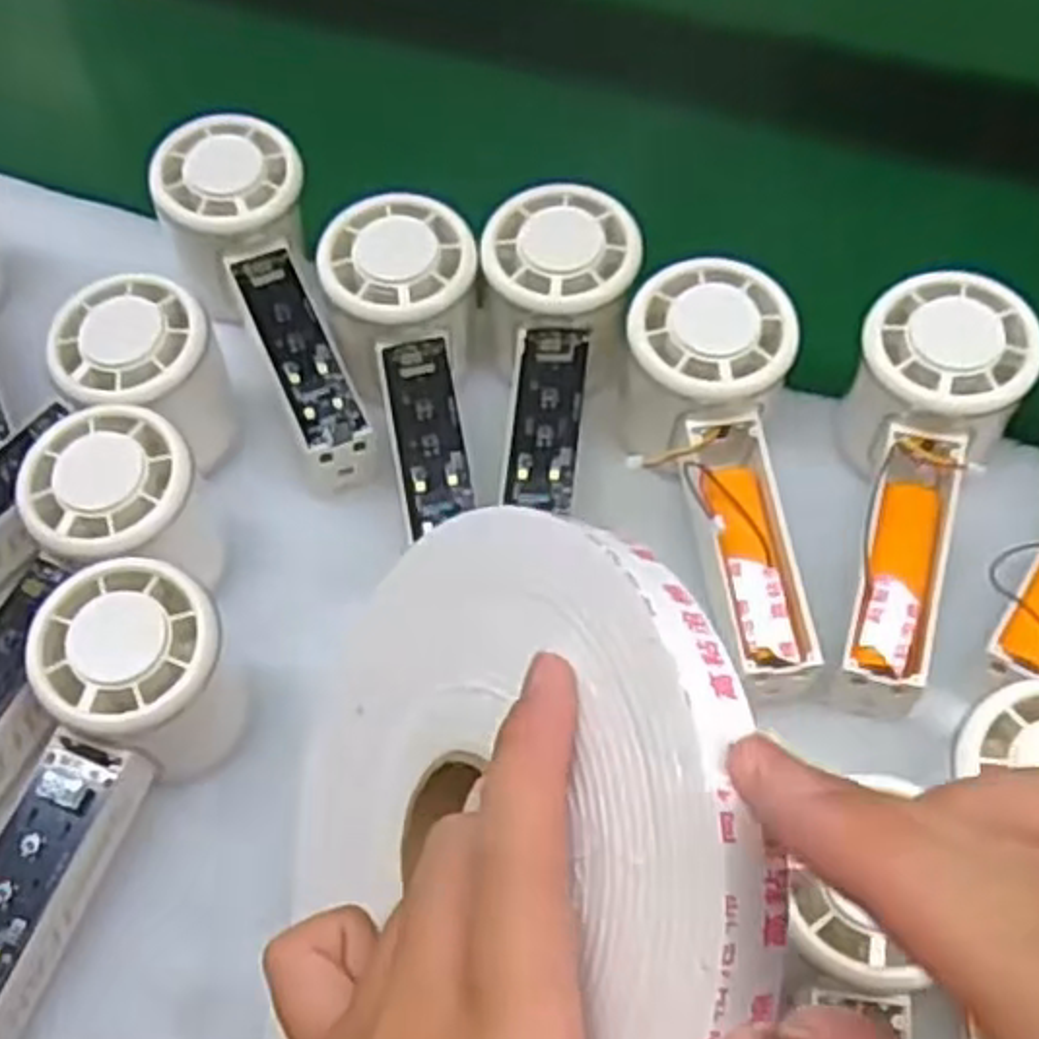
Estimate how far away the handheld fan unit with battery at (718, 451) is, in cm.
41.2
